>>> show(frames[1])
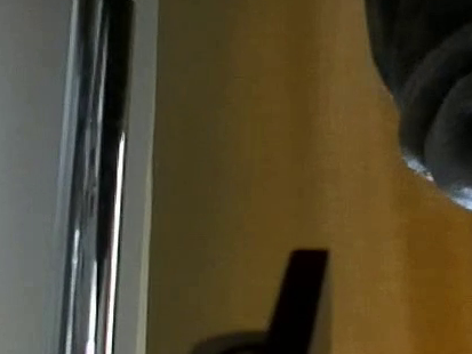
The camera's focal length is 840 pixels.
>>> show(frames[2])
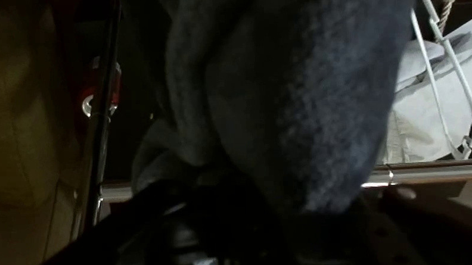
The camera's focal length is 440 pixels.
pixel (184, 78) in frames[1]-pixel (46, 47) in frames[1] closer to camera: pixel (184, 78) in frames[1]
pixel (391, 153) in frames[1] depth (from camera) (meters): 1.13
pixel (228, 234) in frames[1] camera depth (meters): 1.19
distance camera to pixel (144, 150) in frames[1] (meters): 1.29
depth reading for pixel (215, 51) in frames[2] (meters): 0.11
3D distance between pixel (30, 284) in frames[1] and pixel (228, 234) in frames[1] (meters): 0.45
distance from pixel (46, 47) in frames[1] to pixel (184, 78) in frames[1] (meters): 0.41
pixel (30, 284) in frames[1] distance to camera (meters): 1.48
